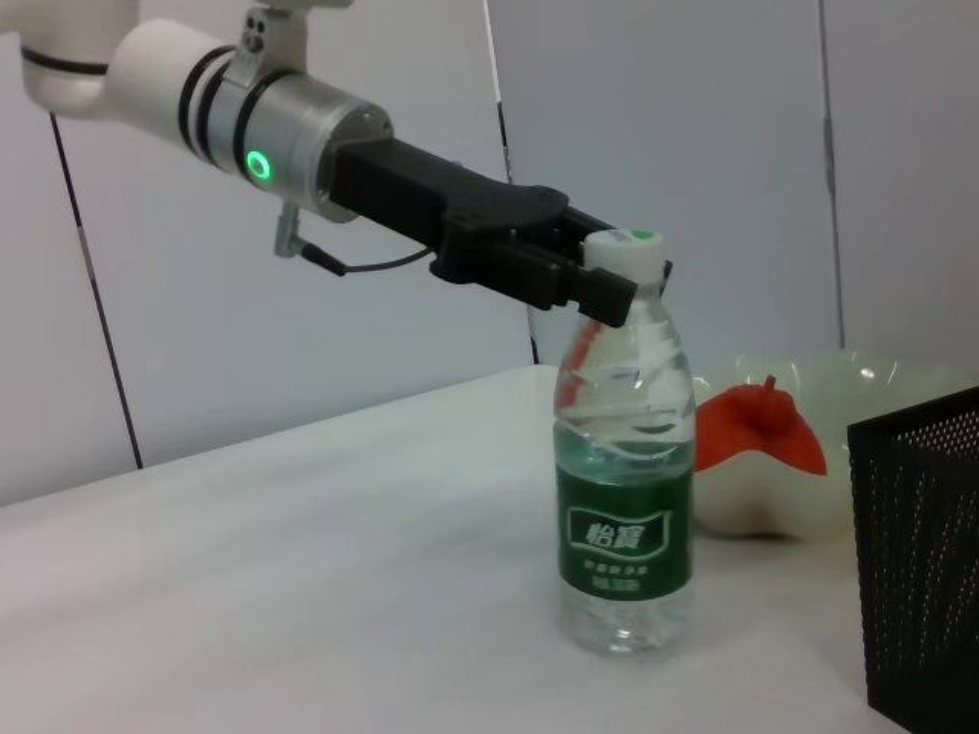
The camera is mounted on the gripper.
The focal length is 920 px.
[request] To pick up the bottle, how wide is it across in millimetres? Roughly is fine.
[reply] About 55mm.
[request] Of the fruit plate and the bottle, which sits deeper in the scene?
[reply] It's the fruit plate.
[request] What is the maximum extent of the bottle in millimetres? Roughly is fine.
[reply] Estimated 179mm.
